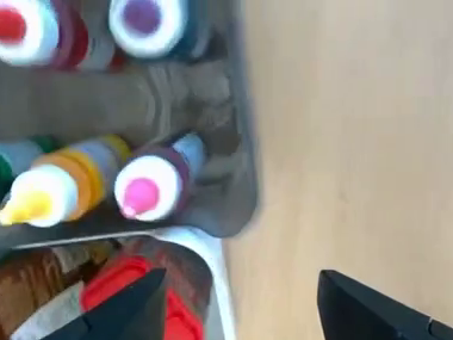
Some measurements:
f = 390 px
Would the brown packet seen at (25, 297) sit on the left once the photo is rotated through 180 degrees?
no
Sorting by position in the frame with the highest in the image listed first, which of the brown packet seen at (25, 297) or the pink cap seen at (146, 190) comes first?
the pink cap
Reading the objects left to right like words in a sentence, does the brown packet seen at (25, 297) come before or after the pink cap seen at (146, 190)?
before
